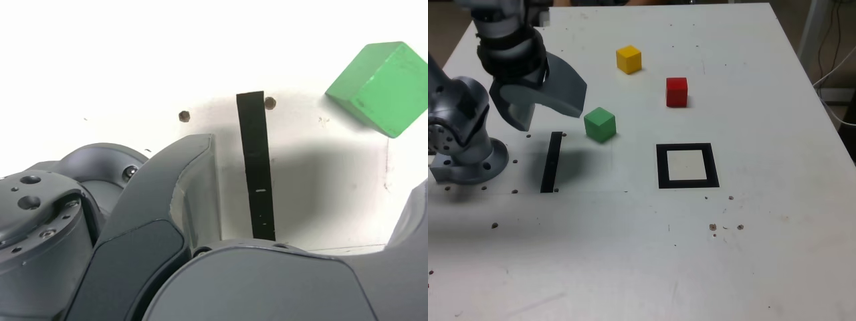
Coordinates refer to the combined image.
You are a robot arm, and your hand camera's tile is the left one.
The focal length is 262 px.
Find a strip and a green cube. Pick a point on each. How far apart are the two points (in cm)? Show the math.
Strip: pixel (256, 168), depth ~ 21.2 cm
Green cube: pixel (381, 87), depth ~ 14.7 cm
Offset in the image plane ~ 7.7 cm
Depth offset = 21.2 - 14.7 = 6.5 cm
Total distance = sqrt(offset in the image plane**2 + depth offset**2) = sqrt(7.7**2 + 6.5**2) = 10.1 cm
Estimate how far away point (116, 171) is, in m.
0.20
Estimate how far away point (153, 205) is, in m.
0.08
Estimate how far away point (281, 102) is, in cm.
19.1
